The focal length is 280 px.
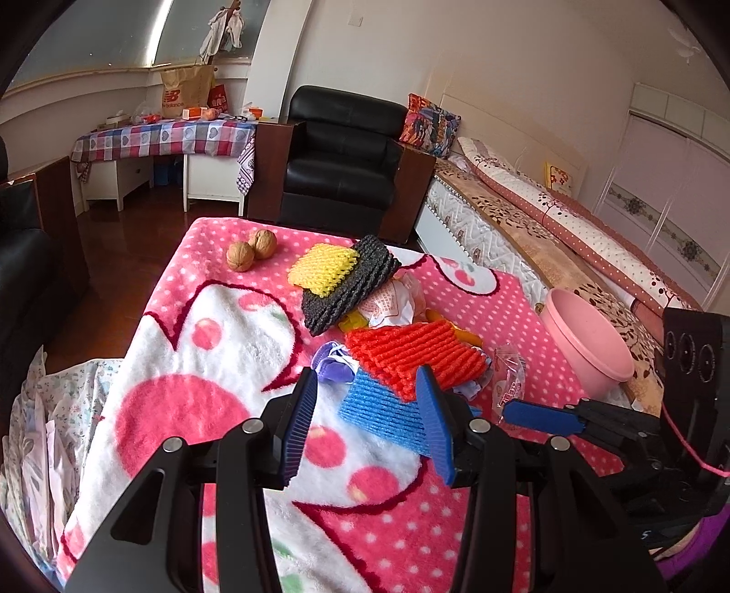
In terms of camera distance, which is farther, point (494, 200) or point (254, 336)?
point (494, 200)

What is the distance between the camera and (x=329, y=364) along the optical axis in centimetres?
20.7

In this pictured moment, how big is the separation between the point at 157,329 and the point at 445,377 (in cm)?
23.4

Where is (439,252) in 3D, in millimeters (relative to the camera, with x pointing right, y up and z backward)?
(339, 223, -1263)

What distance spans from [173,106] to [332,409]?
188.0 centimetres

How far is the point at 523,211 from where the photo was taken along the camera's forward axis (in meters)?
1.03

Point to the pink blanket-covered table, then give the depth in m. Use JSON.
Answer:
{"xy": [183, 388], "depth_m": 0.171}

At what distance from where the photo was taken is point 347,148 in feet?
5.01

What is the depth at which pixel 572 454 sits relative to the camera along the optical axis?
57 millimetres

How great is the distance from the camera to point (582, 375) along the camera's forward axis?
31.0 centimetres

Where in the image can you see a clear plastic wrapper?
[511,377]

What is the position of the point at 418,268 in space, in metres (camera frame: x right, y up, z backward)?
(0.074, 0.045, -0.393)

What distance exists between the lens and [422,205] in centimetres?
146.5

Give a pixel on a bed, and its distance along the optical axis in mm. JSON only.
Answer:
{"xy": [570, 237], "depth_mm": 776}

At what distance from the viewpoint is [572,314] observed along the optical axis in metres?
0.46

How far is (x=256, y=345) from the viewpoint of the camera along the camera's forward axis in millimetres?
225

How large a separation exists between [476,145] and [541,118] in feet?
2.99

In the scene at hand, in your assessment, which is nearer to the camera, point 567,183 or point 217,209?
point 217,209

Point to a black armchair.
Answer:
(340, 155)

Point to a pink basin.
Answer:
(586, 347)

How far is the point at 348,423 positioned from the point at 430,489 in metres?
0.08

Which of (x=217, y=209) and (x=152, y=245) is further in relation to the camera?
(x=217, y=209)
